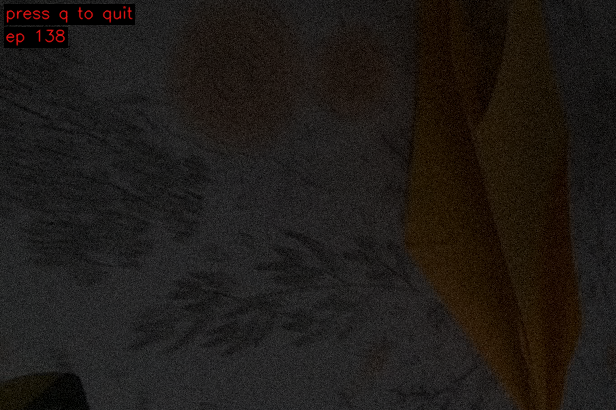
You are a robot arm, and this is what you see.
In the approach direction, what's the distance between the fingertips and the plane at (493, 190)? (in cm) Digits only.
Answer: 14.7
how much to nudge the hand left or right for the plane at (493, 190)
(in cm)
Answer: 5.2 to the right
